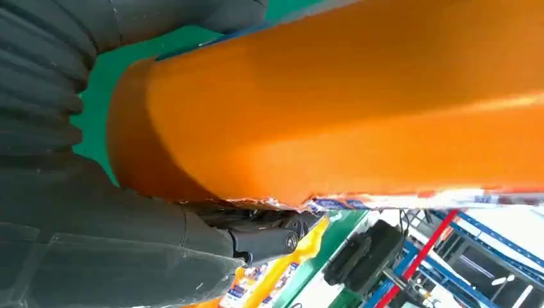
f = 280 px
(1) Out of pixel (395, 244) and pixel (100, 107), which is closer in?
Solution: Pixel (100, 107).
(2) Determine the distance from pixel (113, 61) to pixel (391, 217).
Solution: Roughly 114.2cm.
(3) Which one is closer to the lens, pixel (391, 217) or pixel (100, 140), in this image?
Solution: Pixel (100, 140).
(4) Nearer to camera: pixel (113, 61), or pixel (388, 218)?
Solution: Pixel (113, 61).
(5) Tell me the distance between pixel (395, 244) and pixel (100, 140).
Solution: Roughly 97.9cm.
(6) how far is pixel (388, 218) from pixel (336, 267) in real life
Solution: Roughly 37.1cm.
